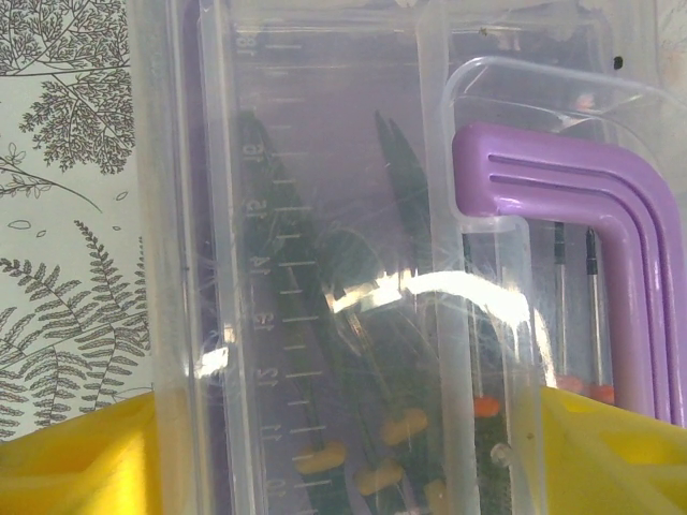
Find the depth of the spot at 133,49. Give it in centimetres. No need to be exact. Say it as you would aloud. Eighteen centimetres
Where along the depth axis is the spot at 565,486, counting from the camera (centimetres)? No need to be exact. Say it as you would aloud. Seven centimetres
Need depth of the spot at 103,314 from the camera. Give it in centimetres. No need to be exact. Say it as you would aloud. Nineteen centimetres
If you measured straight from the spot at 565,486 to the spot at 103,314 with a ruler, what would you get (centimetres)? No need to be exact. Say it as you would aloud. Nineteen centimetres
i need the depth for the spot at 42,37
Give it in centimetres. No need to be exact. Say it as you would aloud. Eighteen centimetres
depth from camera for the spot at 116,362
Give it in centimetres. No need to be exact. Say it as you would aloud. Nineteen centimetres
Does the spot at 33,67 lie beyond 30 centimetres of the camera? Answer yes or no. No
